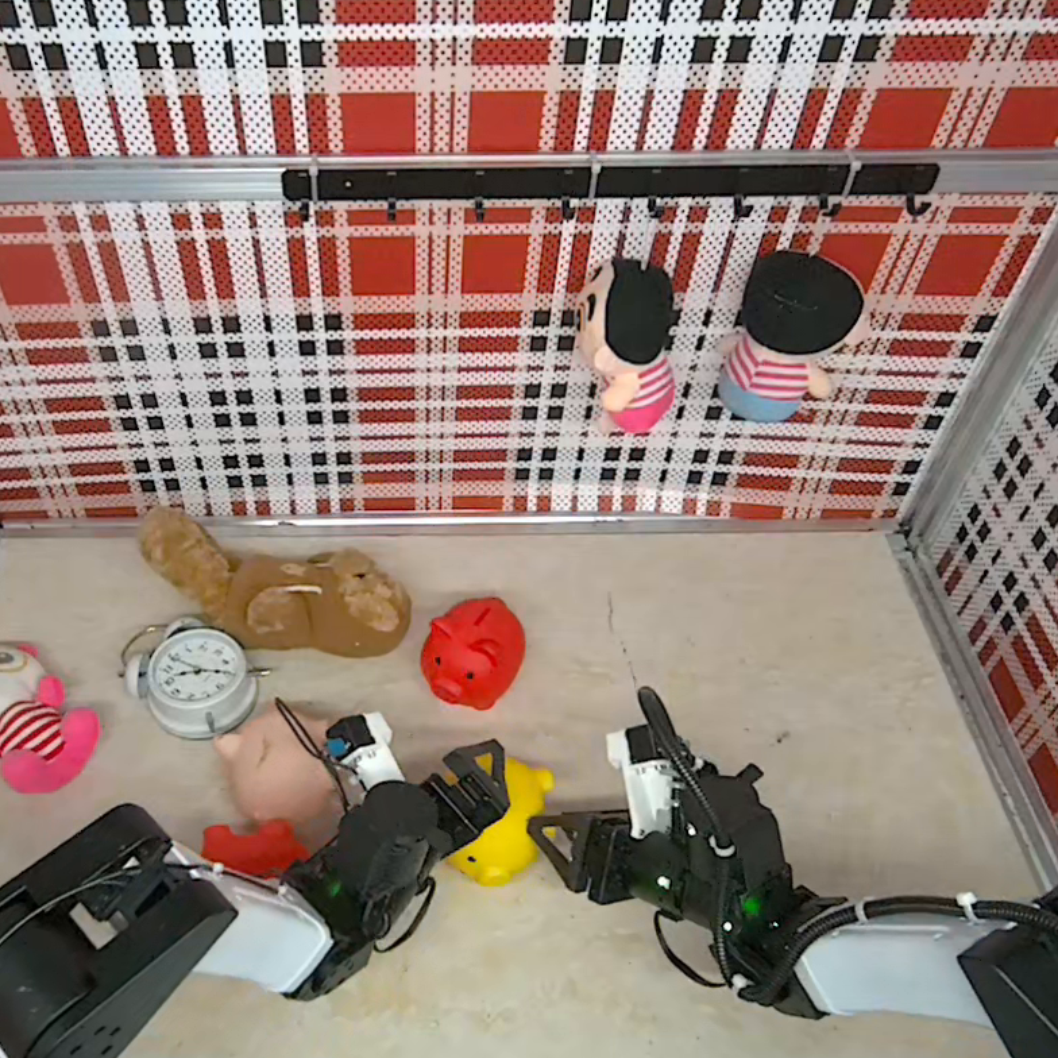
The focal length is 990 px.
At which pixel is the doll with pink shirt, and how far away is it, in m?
(625, 307), 0.988 m
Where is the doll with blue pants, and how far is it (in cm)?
(796, 308), 94.1 cm
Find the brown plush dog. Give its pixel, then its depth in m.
(331, 602), 1.040 m
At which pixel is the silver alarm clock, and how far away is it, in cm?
(193, 676), 104.7 cm
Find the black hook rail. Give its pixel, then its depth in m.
(829, 181), 0.897 m
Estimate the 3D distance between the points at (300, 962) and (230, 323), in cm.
69.3
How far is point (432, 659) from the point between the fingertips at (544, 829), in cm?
22.0
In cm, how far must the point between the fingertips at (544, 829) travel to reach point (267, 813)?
25.7
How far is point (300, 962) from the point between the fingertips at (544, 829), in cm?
30.3
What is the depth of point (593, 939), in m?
0.905
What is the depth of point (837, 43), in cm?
84.6
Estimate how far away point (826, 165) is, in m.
0.896
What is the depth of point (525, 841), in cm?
87.8
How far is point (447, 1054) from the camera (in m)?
0.836
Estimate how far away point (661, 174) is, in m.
0.895
